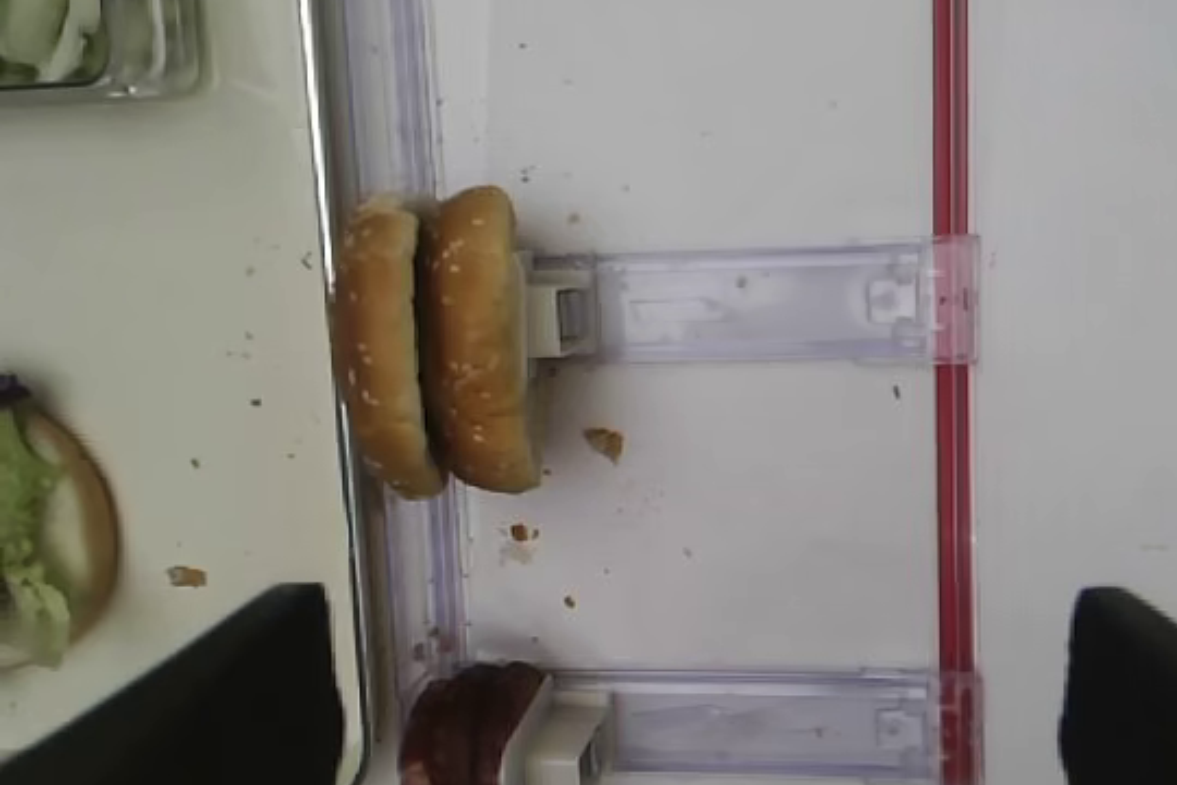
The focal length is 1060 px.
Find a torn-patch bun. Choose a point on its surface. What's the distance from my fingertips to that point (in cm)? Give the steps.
Where the fingertips would meet: at (702, 669), depth ≈ 11.9 cm
Torn-patch bun: at (375, 267), depth ≈ 24.8 cm
Forward = object depth − fingertip depth = 24.8 − 11.9 = 12.9 cm
Right of the fingertips ≈ -7.6 cm
Down from the fingertips ≈ -5.8 cm
Total distance = √(forward² + right² + down²) = √(12.9² + (-7.6)² + (-5.8)²) = 16.1 cm
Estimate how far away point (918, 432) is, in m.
0.327
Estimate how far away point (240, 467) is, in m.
0.352
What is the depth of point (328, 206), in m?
0.331
